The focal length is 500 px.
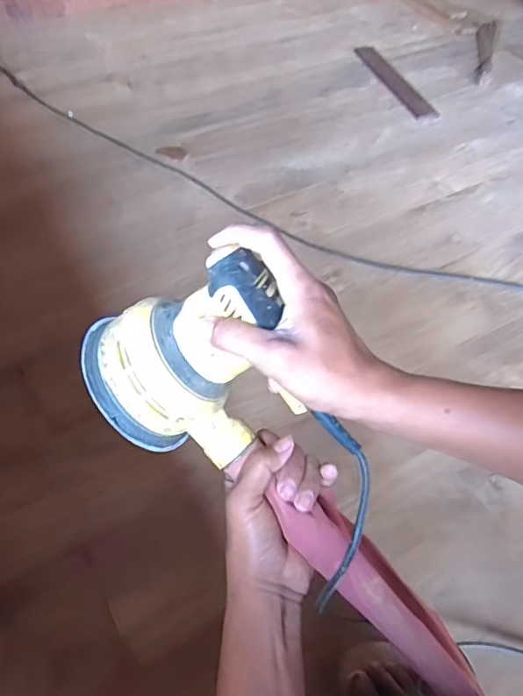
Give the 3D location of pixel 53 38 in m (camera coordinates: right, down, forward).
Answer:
(-0.624, -0.932, 1.509)

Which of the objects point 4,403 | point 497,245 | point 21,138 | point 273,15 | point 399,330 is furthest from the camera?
point 273,15

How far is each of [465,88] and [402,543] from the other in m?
1.269

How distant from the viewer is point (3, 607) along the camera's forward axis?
0.605 meters

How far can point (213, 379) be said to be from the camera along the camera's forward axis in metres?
0.381

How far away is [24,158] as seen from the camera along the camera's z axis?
111.2 cm

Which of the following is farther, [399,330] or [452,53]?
[452,53]

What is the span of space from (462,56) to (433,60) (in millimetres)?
102

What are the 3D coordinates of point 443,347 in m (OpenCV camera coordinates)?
(0.317, -0.001, 0.875)

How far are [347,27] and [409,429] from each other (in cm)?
165.8

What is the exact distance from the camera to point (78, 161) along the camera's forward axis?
110.4cm

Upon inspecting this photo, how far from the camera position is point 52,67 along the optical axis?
1415 millimetres

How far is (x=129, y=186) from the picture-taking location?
42.11 inches

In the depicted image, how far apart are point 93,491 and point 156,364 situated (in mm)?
403

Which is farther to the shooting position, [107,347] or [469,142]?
[469,142]

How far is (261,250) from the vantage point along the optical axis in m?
0.354

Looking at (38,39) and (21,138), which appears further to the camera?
(38,39)

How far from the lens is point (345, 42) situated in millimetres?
1538

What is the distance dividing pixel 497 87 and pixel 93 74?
111.4 centimetres

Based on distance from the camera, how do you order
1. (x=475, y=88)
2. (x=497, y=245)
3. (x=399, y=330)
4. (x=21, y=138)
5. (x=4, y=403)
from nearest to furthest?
(x=4, y=403)
(x=399, y=330)
(x=497, y=245)
(x=21, y=138)
(x=475, y=88)

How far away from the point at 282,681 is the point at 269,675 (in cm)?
1.1

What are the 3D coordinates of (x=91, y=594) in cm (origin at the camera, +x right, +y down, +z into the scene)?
(-21.2, 30.8, 62.5)

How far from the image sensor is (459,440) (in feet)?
1.056
